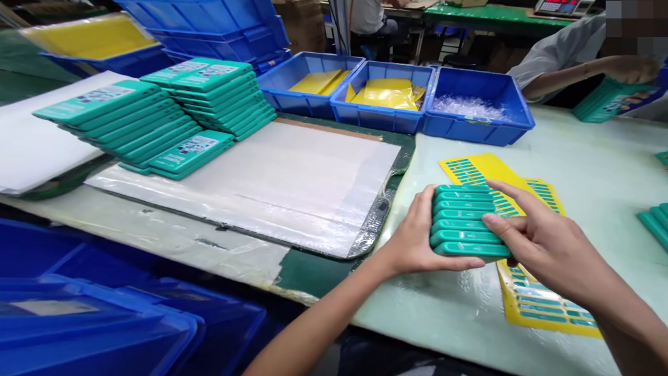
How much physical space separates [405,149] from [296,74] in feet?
1.934

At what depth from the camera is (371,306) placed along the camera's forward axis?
299 millimetres

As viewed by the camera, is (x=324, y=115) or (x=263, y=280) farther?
(x=324, y=115)

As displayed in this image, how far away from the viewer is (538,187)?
35.0 cm

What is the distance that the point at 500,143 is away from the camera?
42.4cm

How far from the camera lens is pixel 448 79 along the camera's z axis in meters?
0.591

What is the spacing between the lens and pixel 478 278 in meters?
0.286

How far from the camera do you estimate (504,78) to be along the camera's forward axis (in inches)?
19.84

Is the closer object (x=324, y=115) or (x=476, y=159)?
(x=476, y=159)

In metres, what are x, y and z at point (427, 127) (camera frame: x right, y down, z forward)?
(0.234, -0.203, 0.461)

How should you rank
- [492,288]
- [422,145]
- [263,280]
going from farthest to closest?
[422,145], [263,280], [492,288]

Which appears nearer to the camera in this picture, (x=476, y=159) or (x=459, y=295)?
(x=459, y=295)

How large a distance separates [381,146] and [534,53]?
0.680m

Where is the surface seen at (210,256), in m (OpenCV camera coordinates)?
(-0.190, 0.146, 0.407)

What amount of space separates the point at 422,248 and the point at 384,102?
54.4cm

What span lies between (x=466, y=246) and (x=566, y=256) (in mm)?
76

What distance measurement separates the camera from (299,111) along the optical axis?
2.014 feet

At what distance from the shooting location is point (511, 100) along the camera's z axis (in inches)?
18.10

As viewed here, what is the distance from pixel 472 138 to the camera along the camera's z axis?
0.441 meters

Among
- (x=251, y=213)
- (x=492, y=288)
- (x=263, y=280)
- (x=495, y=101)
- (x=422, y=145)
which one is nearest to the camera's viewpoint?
(x=492, y=288)

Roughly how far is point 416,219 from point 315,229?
7.21 inches

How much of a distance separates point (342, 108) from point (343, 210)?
347 millimetres

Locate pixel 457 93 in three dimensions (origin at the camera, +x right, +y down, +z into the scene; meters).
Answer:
(0.422, -0.435, 0.598)
